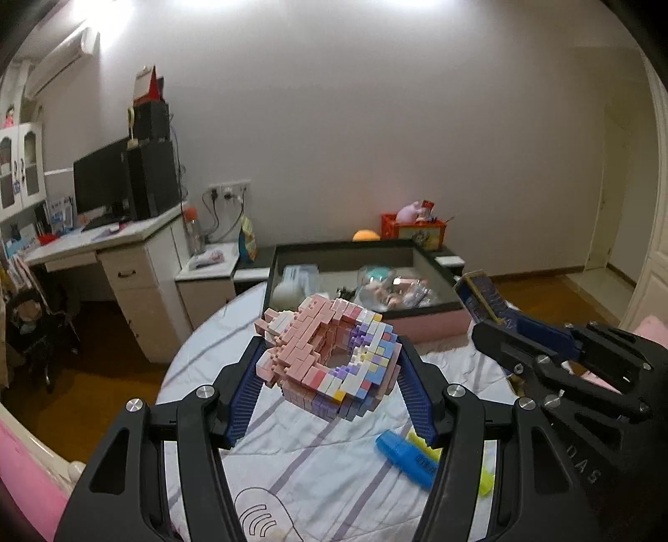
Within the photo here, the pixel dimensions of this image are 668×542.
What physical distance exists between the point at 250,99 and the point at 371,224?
3.238 ft

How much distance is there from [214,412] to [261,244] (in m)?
1.45

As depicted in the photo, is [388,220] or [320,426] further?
[388,220]

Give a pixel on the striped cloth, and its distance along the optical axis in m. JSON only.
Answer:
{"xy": [317, 462], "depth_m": 0.181}

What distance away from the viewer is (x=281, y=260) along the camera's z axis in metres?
0.48

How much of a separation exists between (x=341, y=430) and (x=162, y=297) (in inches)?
41.14

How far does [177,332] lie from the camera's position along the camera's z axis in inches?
41.28

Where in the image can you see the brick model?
(330, 358)

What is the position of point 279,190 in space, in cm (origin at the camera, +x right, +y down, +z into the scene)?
(-26.5, -45.6, 132.3)

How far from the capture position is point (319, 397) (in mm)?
83

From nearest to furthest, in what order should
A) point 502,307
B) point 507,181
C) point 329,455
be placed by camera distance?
point 502,307 → point 329,455 → point 507,181

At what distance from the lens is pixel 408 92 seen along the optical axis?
1.12 m

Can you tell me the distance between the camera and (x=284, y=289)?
1.053ft

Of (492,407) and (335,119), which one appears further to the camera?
(335,119)

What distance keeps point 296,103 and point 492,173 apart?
1.31 m

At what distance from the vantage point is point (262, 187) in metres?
1.30

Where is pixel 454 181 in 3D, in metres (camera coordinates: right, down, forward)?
(0.787, -0.584, 1.392)

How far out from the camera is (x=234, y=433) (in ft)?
0.21

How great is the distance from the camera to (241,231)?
1221 millimetres
